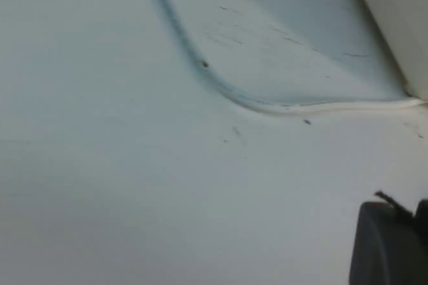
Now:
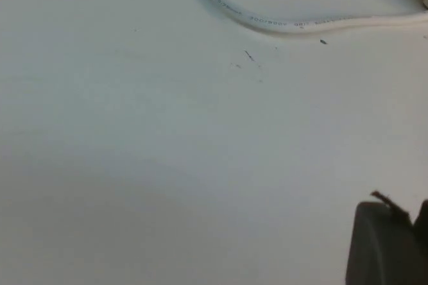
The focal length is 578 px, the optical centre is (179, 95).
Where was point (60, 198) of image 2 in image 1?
[43, 267]
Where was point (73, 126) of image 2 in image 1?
[62, 195]
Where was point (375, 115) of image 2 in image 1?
[351, 199]
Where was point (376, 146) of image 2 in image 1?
[351, 231]
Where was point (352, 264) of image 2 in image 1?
on the gripper
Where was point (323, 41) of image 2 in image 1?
[308, 121]
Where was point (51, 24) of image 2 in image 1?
[50, 91]
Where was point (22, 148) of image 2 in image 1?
[12, 214]
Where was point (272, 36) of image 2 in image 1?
[259, 114]
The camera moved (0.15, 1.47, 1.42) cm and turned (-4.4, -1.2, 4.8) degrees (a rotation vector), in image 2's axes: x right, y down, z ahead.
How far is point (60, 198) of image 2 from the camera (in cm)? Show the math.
Match in image 1: (43, 267)
Lens distortion: small
Without the rotation = (43, 267) rotated by (4.4, 1.2, -4.8) degrees = (71, 229)
Shift in y = 229 − 198 = 31 px
Pixels from centre = 229 − 95 = 134 px
Depth = (focal length × move down − pixels from centre × move ahead) ÷ shift = (578 × 1.47 − 134 × 1.42) ÷ 31 = (849.66 − 190.28) ÷ 31 = 659.38 ÷ 31 = 21.3 cm
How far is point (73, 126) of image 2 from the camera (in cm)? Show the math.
Match in image 1: (62, 195)
Lens distortion: small
Without the rotation = (62, 195) rotated by (4.4, 1.2, -4.8) degrees = (83, 158)
Shift in y = 158 − 126 = 32 px
Pixels from centre = 158 − 95 = 63 px
Depth = (focal length × move down − pixels from centre × move ahead) ÷ shift = (578 × 1.47 − 63 × 1.42) ÷ 32 = (849.66 − 89.46) ÷ 32 = 760.2 ÷ 32 = 23.8 cm
